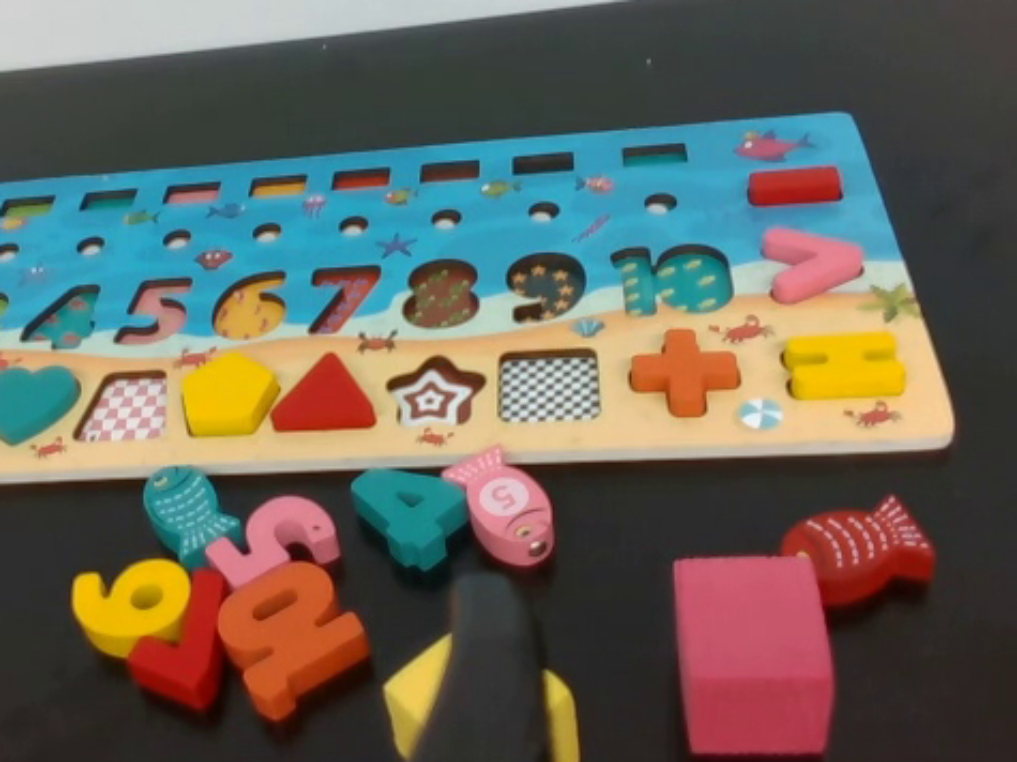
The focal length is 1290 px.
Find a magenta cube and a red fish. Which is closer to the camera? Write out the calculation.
Magenta cube: pixel (752, 653), depth ≈ 28.1 cm
Red fish: pixel (857, 551), depth ≈ 31.8 cm
Comparison: 28.1 < 31.8
Answer: magenta cube
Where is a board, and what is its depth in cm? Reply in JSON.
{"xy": [917, 403], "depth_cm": 36.0}
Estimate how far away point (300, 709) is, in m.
0.324
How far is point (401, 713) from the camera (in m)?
0.299
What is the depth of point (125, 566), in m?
0.367
